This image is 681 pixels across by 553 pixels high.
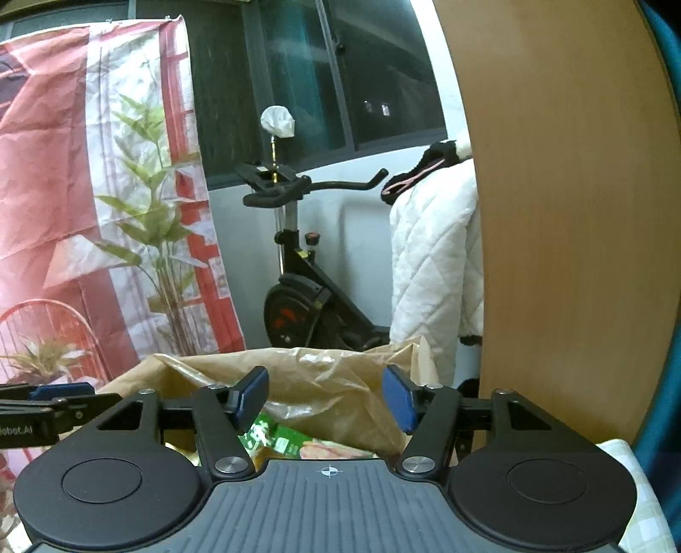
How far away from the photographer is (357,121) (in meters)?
1.262

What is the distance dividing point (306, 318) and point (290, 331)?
0.145 m

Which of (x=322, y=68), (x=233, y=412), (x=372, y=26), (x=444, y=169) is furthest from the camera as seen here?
(x=322, y=68)

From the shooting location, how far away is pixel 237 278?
1.454 m

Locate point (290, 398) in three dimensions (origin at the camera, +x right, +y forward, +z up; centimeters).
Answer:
(-3.3, 29.0, -9.6)

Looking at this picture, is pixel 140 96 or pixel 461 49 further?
pixel 140 96

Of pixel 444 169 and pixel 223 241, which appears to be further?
pixel 223 241

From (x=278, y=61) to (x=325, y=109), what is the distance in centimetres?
50.1

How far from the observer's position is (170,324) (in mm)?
937

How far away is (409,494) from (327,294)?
1074mm

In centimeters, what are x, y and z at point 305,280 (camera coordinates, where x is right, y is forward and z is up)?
(-7.5, 117.1, 5.7)

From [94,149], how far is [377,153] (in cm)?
100.9

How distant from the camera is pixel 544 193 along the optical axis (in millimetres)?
311

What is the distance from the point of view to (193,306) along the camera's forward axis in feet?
3.238

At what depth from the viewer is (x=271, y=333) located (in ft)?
4.703

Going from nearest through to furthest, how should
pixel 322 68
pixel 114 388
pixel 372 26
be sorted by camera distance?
pixel 114 388, pixel 372 26, pixel 322 68

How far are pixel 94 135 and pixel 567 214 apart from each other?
1121 millimetres

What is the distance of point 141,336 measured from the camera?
2.851 ft

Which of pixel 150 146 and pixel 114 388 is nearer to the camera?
pixel 114 388

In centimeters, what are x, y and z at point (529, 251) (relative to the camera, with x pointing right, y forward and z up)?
(26.5, 35.2, 5.9)

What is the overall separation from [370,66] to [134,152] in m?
1.003

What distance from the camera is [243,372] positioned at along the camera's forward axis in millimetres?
300

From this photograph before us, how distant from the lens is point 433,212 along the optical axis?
58.0cm
